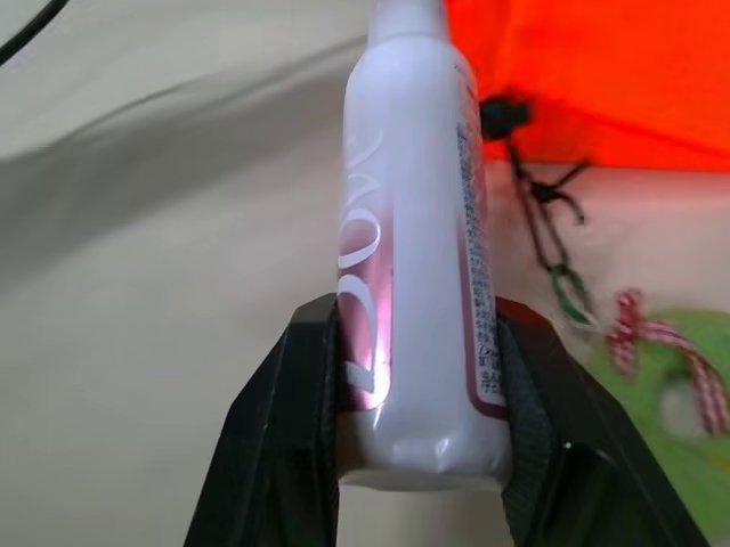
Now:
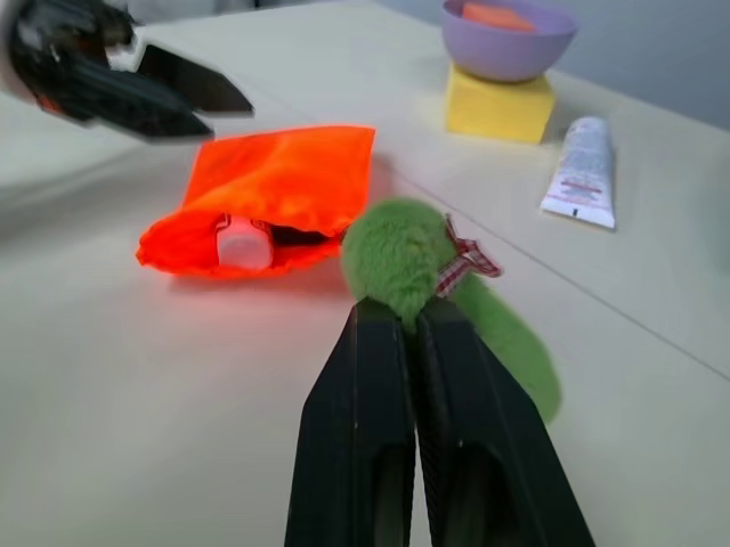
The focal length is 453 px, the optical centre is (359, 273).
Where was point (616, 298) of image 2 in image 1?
out of view
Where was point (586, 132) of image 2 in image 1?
out of view
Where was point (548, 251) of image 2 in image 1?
out of view
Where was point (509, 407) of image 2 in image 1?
on the gripper
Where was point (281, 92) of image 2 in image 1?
out of view
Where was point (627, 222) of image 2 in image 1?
out of view
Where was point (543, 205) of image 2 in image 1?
out of view
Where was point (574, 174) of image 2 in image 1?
out of view
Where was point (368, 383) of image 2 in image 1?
on the gripper
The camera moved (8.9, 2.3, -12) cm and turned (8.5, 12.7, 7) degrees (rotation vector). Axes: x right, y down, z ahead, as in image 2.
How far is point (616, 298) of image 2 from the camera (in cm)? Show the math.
Same point in image 1: out of view, so can't triangulate
Estimated depth ≈ 30.1 cm
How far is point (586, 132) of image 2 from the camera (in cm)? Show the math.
Same point in image 1: out of view, so can't triangulate
Estimated depth ≈ 42.8 cm
